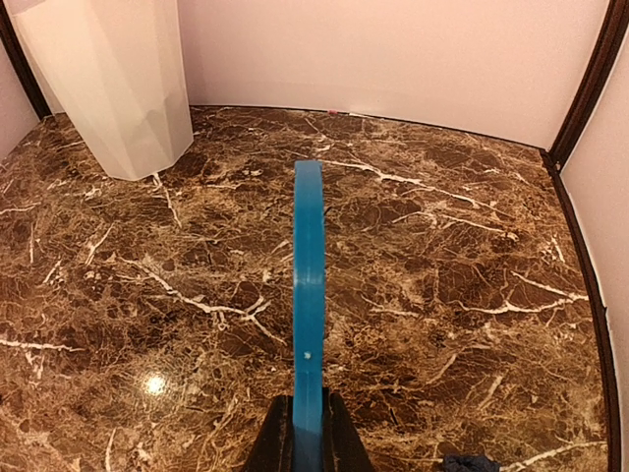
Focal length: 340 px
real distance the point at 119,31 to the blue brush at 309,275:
14.5 inches
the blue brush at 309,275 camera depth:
3.1 inches
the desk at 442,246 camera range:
14.3 inches
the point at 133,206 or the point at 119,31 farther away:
the point at 133,206
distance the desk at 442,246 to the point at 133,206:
15.8 inches
